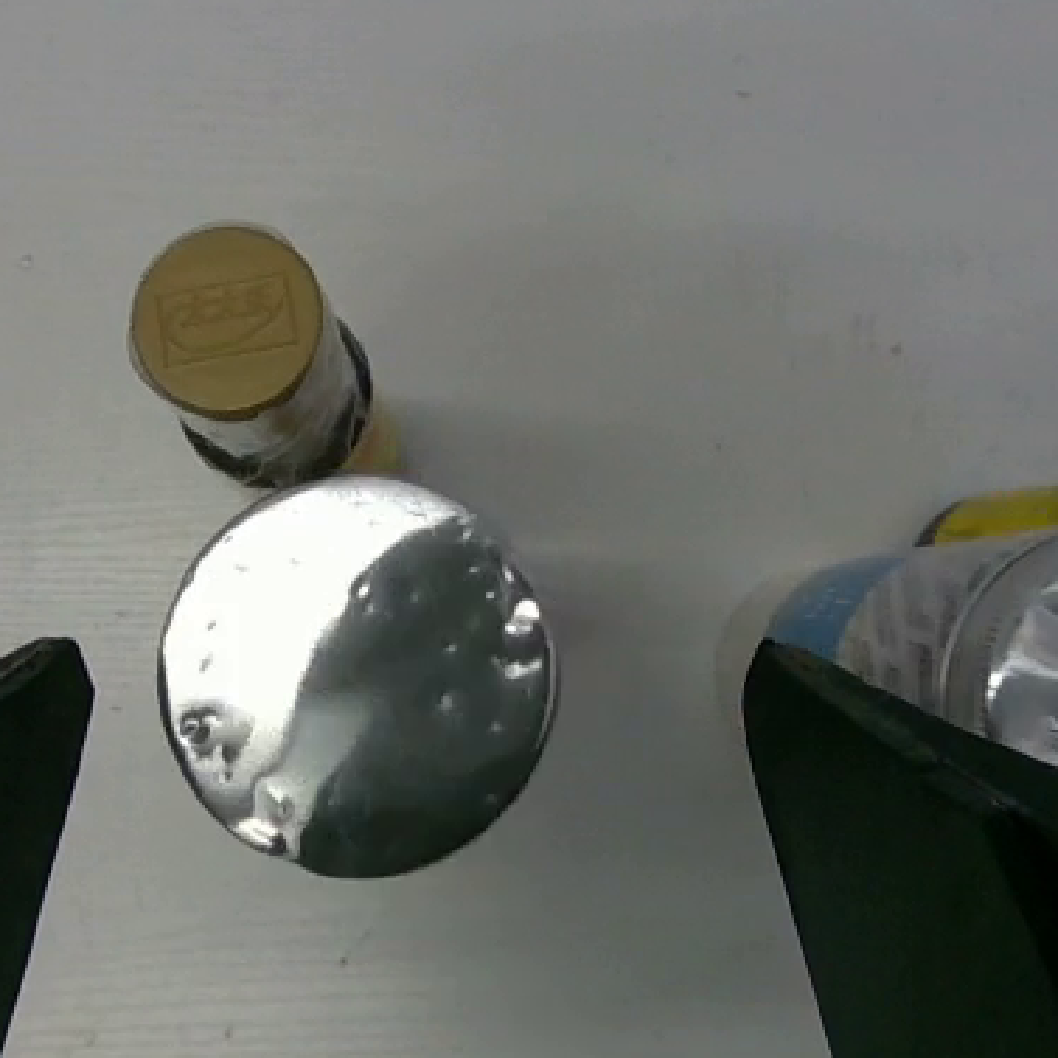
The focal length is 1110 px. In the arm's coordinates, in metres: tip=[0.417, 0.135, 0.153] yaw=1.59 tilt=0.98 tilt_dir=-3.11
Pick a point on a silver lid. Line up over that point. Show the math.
Silver lid: pixel (357, 655)
Going straight down, the gripper lands at: (409, 663)
Gap right in the picture ≈ -0.007 m
Gap up in the picture ≈ 0.001 m
Picture right, in the arm's axes = (cos(yaw), sin(yaw)) = (cos(1.59), sin(1.59)) = (-0.019, 1.000)
Picture up, in the arm's axes = (-sin(yaw), cos(yaw)) = (-1.000, -0.019)
Move = gap right * picture right + gap up * picture up = -0.007 * (-0.019, 1.000) + 0.001 * (-1.000, -0.019) = (-0.001, -0.007) m
New position = tip + move = (0.417, 0.135) + (-0.001, -0.007) = (0.416, 0.128) m
Length of the move = sqrt((-0.001)^2 + (-0.007)^2) = 0.007 m
Already lined up (within 0.02 m)? 0.007 < 0.02, so yes
